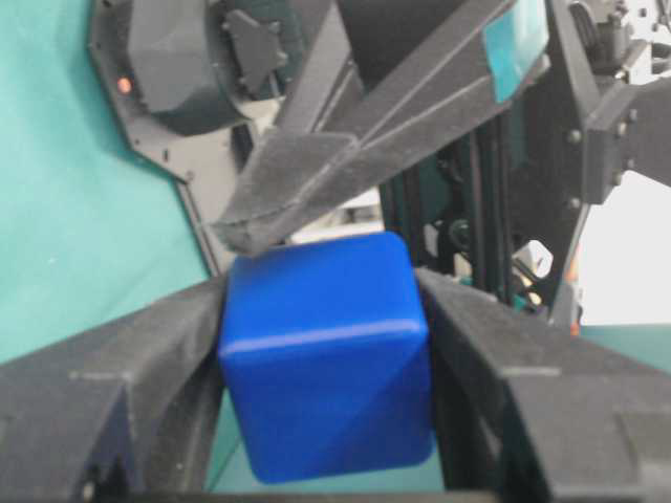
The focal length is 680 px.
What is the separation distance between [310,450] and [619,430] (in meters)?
0.078

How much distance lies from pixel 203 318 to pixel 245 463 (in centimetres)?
55.6

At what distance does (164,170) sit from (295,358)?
45.7 cm

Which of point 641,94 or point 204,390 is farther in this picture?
point 641,94

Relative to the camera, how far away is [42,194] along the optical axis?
460 millimetres

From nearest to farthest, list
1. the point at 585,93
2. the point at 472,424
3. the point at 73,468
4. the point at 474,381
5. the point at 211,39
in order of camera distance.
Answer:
the point at 73,468 → the point at 474,381 → the point at 472,424 → the point at 585,93 → the point at 211,39

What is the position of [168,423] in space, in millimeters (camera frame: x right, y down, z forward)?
(-28, 29, 120)

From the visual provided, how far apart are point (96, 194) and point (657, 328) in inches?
21.43

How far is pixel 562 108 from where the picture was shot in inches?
8.86

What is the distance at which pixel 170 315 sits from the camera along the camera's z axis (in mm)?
117

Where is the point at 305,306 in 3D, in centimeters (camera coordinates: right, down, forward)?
(-0.5, 0.9, 13.8)

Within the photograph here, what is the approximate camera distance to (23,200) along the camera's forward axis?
0.445m

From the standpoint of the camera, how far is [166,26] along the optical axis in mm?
507

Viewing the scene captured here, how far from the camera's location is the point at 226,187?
2.195 feet

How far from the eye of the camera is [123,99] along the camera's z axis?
20.16 inches

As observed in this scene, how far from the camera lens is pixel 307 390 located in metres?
0.136

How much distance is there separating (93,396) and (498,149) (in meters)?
0.159

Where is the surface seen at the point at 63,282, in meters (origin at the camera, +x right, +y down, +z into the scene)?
(-0.186, 0.015, 0.475)

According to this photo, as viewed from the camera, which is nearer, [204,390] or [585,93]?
[204,390]

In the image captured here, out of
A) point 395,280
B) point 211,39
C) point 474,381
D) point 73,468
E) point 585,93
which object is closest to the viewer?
point 73,468

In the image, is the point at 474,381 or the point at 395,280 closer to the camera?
the point at 474,381

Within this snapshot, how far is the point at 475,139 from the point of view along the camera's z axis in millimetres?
211

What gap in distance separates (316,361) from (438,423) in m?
0.026
